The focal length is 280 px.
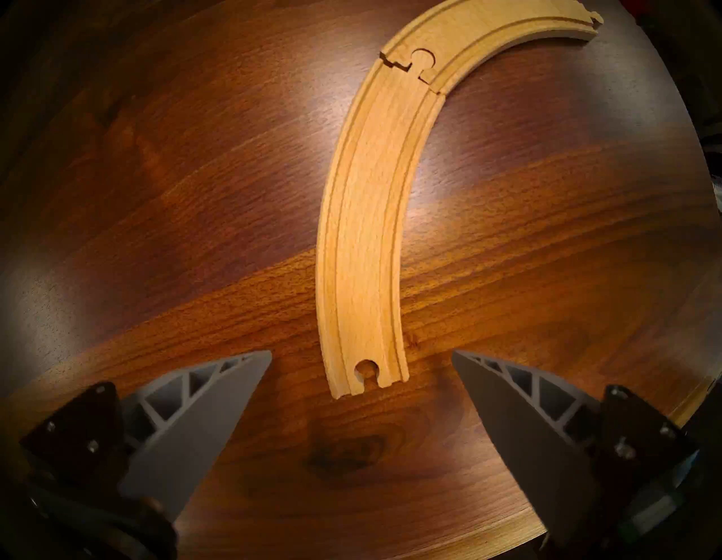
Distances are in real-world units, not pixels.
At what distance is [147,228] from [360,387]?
142 millimetres

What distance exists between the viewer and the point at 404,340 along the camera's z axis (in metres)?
0.145

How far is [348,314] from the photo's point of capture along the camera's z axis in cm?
13.1

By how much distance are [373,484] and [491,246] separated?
0.501 ft

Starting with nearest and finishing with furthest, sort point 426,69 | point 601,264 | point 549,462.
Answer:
point 549,462
point 426,69
point 601,264

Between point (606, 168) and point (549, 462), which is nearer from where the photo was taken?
point (549, 462)

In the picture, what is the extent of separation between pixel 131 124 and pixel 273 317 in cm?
14.1

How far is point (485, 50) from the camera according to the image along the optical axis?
0.122 meters

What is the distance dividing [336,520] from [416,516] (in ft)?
0.166

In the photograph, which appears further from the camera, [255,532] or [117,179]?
[255,532]

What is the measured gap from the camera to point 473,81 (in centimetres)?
13.4

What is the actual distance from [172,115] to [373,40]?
0.117 meters

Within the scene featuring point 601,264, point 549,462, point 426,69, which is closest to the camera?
point 549,462

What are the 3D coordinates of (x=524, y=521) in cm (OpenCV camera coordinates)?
(11.9, 17.4, 15.8)

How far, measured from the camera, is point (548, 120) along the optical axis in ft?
0.449

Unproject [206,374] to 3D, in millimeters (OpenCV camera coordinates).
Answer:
(-50, 31, 85)

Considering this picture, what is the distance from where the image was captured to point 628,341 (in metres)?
0.149

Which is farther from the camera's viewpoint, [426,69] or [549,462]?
[426,69]

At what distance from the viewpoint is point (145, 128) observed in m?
0.131

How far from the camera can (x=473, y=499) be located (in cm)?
15.5

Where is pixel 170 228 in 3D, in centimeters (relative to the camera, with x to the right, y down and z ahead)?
(-10.1, -2.8, 13.6)

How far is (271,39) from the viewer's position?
129 millimetres

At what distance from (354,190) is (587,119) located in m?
0.153
